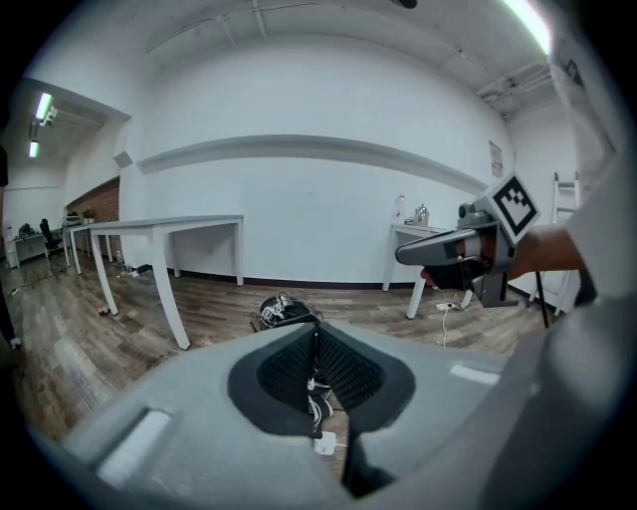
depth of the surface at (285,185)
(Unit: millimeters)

The surface at (285,185) sits about 1362mm away.

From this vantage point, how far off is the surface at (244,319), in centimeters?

I'd estimate 101.5cm.

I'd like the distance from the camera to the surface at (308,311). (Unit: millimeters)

Somewhere near 1023mm.

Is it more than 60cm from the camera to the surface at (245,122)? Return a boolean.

true

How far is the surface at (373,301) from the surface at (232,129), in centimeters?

Looks like 214.2cm.

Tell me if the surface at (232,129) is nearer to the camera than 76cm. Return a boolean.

false

